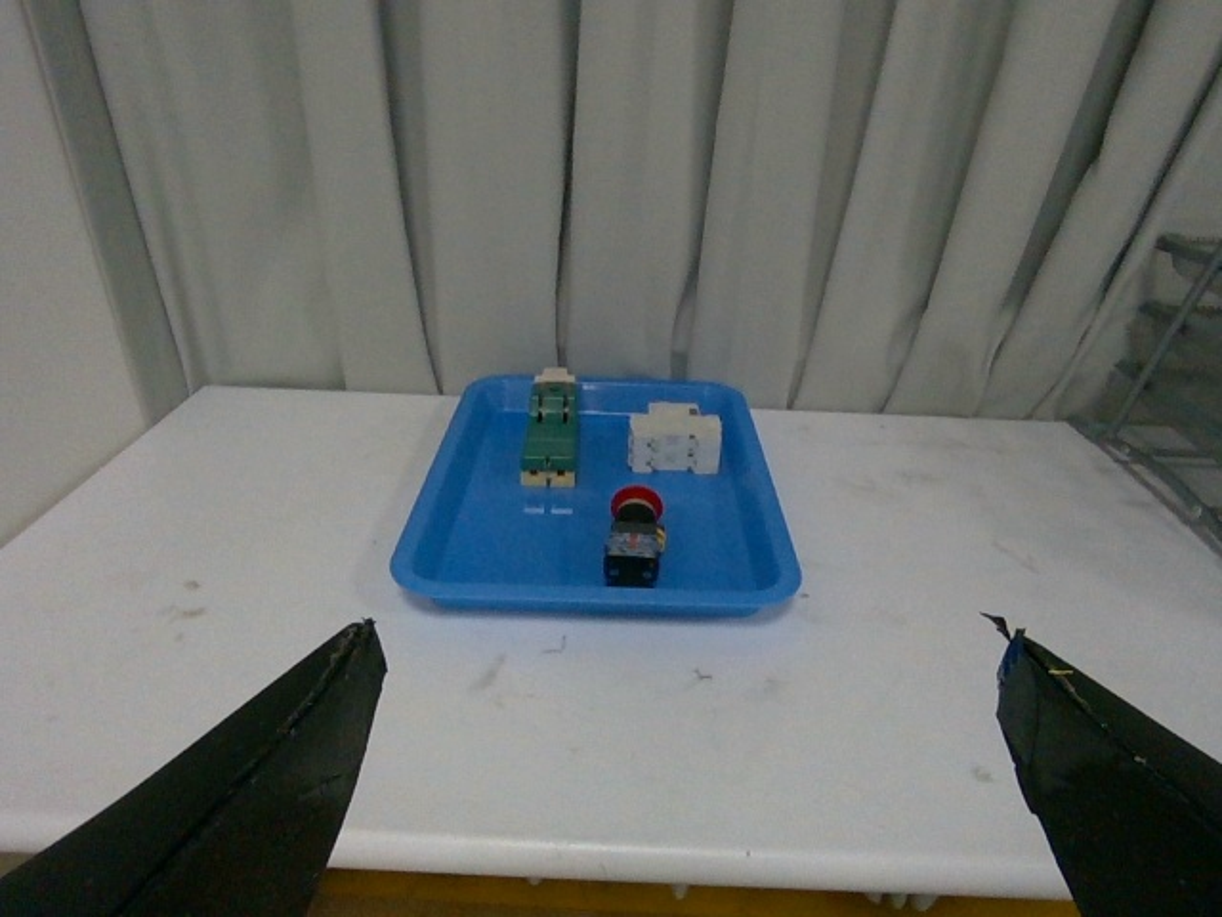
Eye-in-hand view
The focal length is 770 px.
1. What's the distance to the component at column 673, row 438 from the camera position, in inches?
24.6in
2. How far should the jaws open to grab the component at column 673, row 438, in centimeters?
7.4cm
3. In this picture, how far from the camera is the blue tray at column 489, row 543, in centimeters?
55.1cm
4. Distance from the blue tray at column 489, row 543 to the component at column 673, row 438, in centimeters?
17.6cm
